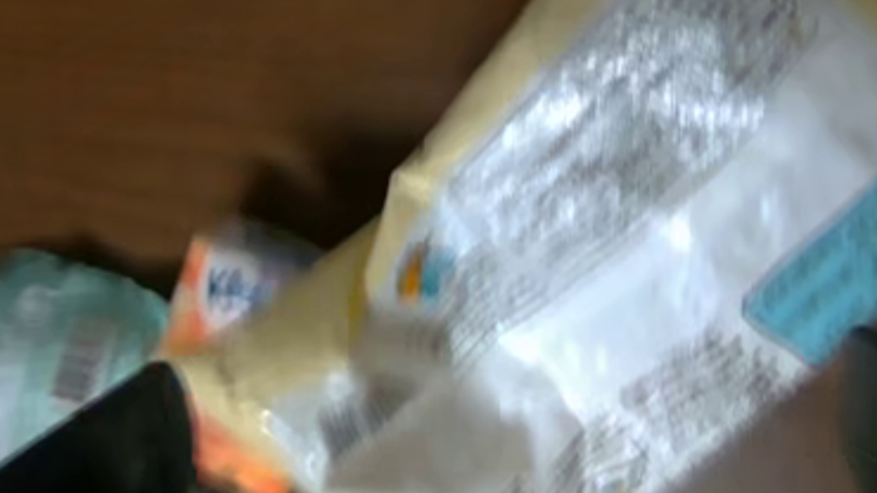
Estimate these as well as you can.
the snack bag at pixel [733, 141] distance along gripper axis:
75 mm
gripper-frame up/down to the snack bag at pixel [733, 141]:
3 mm up
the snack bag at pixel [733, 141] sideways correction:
50 mm right
